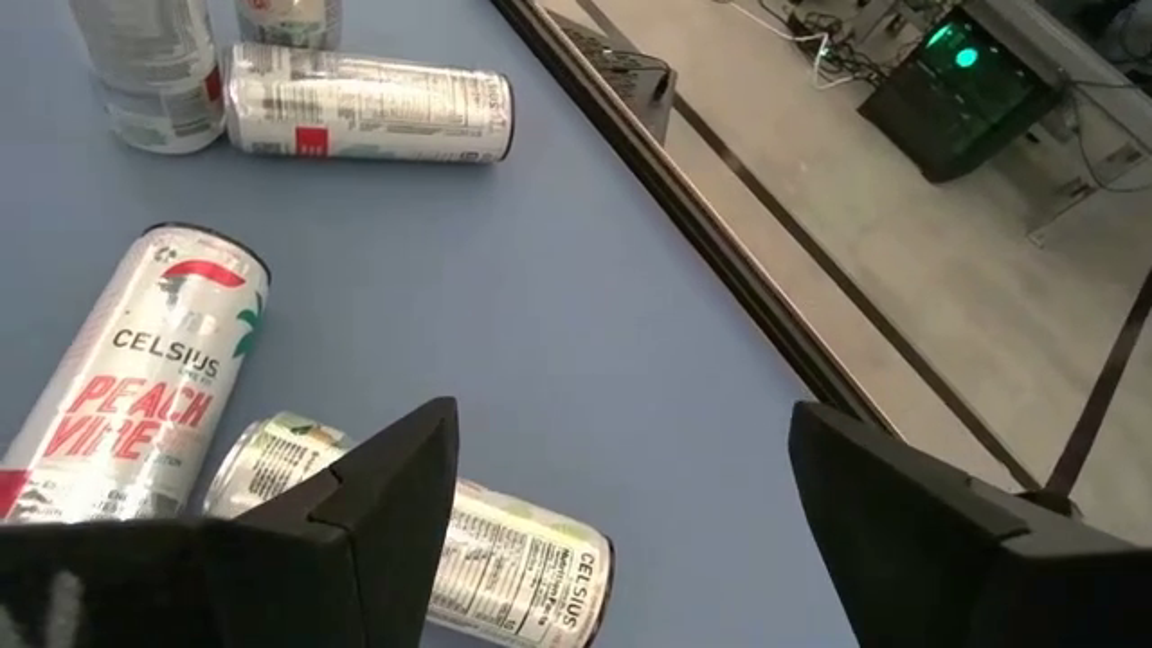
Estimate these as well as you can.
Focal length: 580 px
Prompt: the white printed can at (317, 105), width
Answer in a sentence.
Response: For the white printed can at (317, 105), the width is 6 cm.

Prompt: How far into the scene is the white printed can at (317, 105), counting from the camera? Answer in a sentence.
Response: Seen from the camera, the white printed can at (317, 105) lies at a depth of 31 cm.

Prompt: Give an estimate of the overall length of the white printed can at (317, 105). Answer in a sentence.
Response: The length of the white printed can at (317, 105) is about 16 cm.

